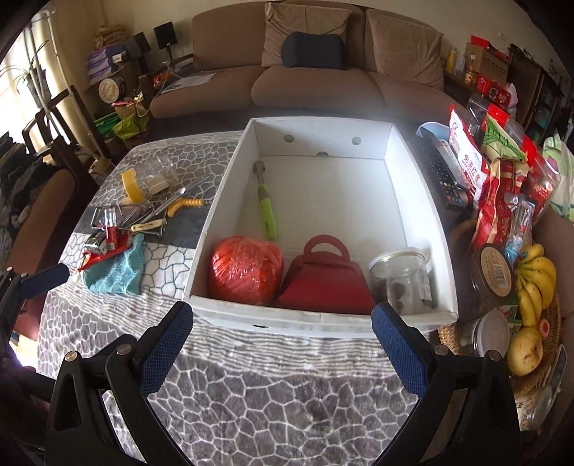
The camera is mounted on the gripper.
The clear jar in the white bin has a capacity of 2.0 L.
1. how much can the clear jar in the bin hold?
The clear jar can hold 2.0 L.
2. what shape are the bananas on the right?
They're long and curved, tapering at the ends.
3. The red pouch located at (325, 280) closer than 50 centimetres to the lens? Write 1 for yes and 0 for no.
1
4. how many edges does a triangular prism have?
Nine
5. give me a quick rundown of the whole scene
An open white bin with a few items in it sits on a stone-patterned surface, with dark gripper arms in the foreground. Assorted tools and a blue cloth lie to the left, and snack packets, jars and fruit are piled on the right. A sofa with cushions runs along the back.
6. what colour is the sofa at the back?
Brown
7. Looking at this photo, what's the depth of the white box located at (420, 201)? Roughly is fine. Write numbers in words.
Thirty centimetres
